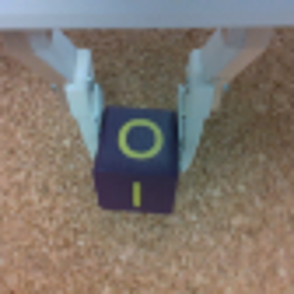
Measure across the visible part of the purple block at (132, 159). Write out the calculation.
Real size ≈ 3.5 cm
Endpoints: (96, 159), (176, 159)
Size in pixels = 176 − 96 = 80 px
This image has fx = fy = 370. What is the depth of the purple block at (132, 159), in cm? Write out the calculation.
Depth = focal length × real size / size in pixels = 370 × 3.5 / 80 = 16.2 cm
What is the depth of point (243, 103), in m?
0.210
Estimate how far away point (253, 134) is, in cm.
20.5
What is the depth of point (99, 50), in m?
0.220
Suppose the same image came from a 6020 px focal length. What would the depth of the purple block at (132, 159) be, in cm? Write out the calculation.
Depth = focal length × real size / size in pixels = 6020 × 3.5 / 80 = 263.4 cm
